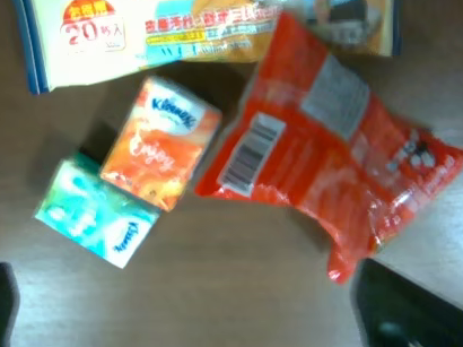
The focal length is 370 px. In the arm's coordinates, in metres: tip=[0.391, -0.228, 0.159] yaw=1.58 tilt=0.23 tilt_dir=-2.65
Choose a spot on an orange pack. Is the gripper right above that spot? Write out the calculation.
Orange pack: pixel (172, 122)
Where the gripper would land: (210, 148)
Offset right in the image: about -0.024 m
Offset up in the image: about 0.015 m
Image right, in the arm's axes = (cos(yaw), sin(yaw)) = (cos(1.58), sin(1.58)) = (-0.009, 1.000)
Image up, in the arm's axes = (-sin(yaw), cos(yaw)) = (-1.000, -0.009)
Move = offset right * image right + offset up * image up = -0.024 * (-0.009, 1.000) + 0.015 * (-1.000, -0.009) = (-0.015, -0.024) m
Target = tip + move = (0.391, -0.228) + (-0.015, -0.024) = (0.376, -0.252) m
Distance to move = sqrt((-0.015)^2 + (-0.024)^2) = 0.028 m
Lined up (within 0.02 m)? 0.028 >= 0.02, so no
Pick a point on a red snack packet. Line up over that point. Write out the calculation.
Red snack packet: pixel (320, 155)
Where the gripper would land: (210, 148)
Offset right in the image: about 0.064 m
Offset up in the image: about 0.001 m
Image right, in the arm's axes = (cos(yaw), sin(yaw)) = (cos(1.58), sin(1.58)) = (-0.009, 1.000)
Image up, in the arm's axes = (-sin(yaw), cos(yaw)) = (-1.000, -0.009)
Move = offset right * image right + offset up * image up = 0.064 * (-0.009, 1.000) + 0.001 * (-1.000, -0.009) = (-0.002, 0.064) m
Target = tip + move = (0.391, -0.228) + (-0.002, 0.064) = (0.389, -0.164) m
Distance to move = sqrt((-0.002)^2 + 0.064^2) = 0.064 m
Lined up already (within 0.02 m)? 0.064 >= 0.02, so no
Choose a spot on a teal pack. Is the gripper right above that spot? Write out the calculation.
Teal pack: pixel (87, 210)
Where the gripper would land: (210, 148)
Offset right in the image: about -0.083 m
Offset up in the image: about -0.047 m
Image right, in the arm's axes = (cos(yaw), sin(yaw)) = (cos(1.58), sin(1.58)) = (-0.009, 1.000)
Image up, in the arm's axes = (-sin(yaw), cos(yaw)) = (-1.000, -0.009)
Move = offset right * image right + offset up * image up = -0.083 * (-0.009, 1.000) + (-0.047) * (-1.000, -0.009) = (0.048, -0.083) m
Target = tip + move = (0.391, -0.228) + (0.048, -0.083) = (0.439, -0.311) m
Distance to move = sqrt(0.048^2 + (-0.083)^2) = 0.096 m
Lined up (within 0.02 m)? 0.096 >= 0.02, so no
